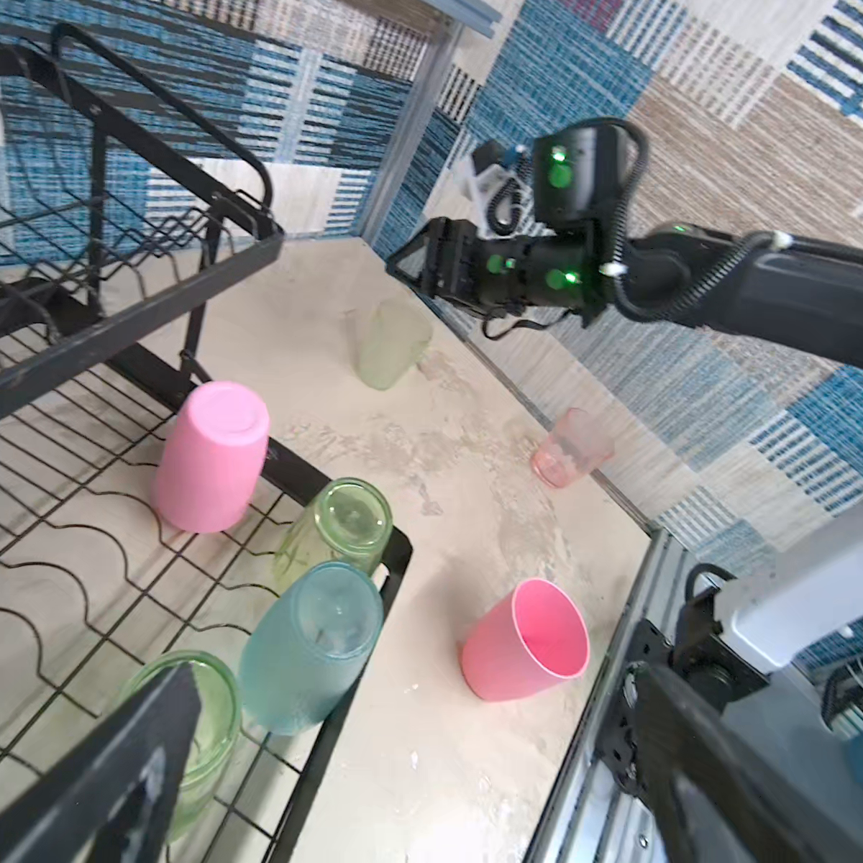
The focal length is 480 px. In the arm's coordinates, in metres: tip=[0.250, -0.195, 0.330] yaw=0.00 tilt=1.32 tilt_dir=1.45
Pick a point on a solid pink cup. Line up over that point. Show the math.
Solid pink cup: at (525, 651)
Where the gripper would land: below the picture
Error right in the picture ≈ 0.207 m
Error up in the picture ≈ 0.129 m
Picture right, in the arm's axes = (cos(yaw), sin(yaw)) = (cos(0.00), sin(0.00)) = (1.000, 0.000)
Picture up, in the arm's axes = (-sin(yaw), cos(yaw)) = (0.000, 1.000)
Move = error right * picture right + error up * picture up = 0.207 * (1.000, 0.000) + 0.129 * (0.000, 1.000) = (0.207, 0.129) m
Target = tip + move = (0.250, -0.195) + (0.207, 0.129) = (0.457, -0.066) m
Length of the move = sqrt(0.207^2 + 0.129^2) = 0.244 m
Lined up before moving (within 0.02 m)? 0.244 >= 0.02, so no
